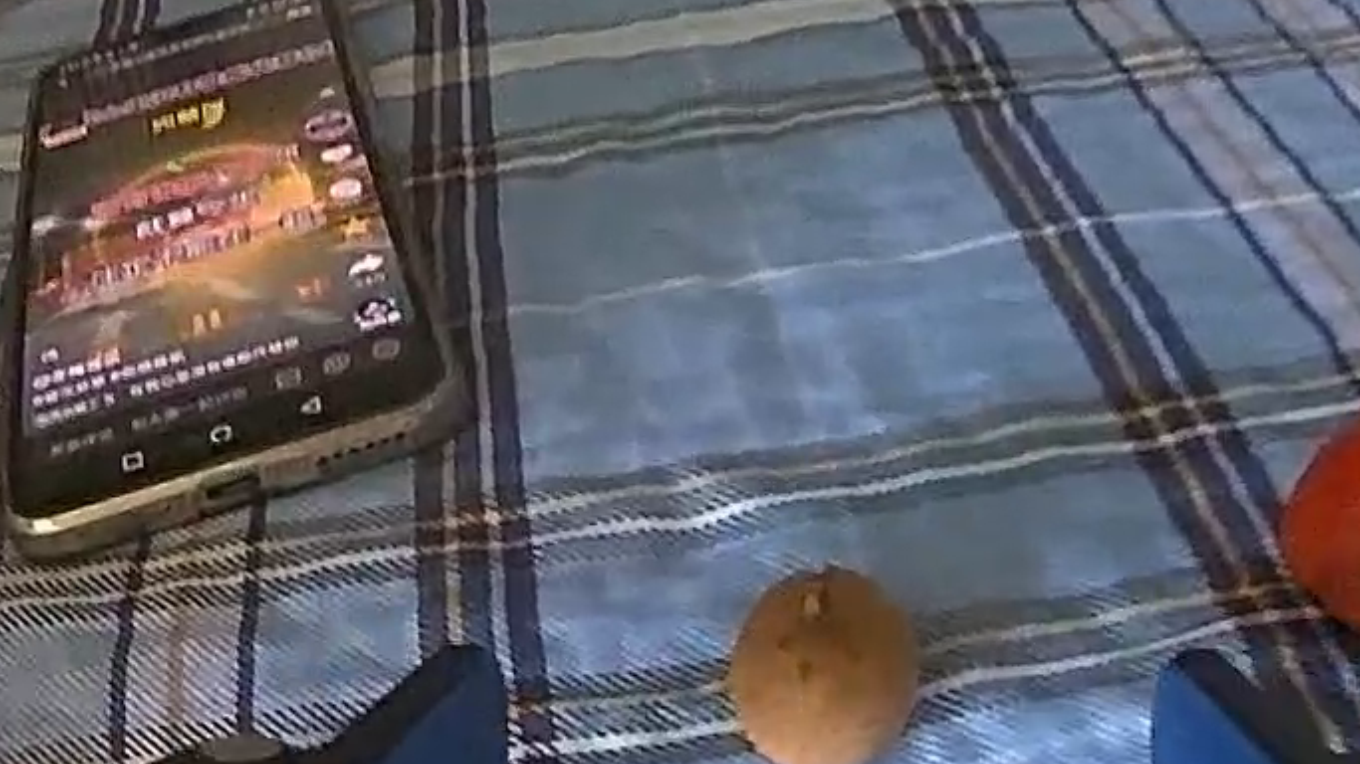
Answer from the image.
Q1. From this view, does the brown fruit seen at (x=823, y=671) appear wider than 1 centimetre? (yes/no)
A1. Yes.

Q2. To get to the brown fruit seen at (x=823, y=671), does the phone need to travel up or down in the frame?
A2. Down.

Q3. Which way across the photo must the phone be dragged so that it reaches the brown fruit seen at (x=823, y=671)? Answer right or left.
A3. Right.

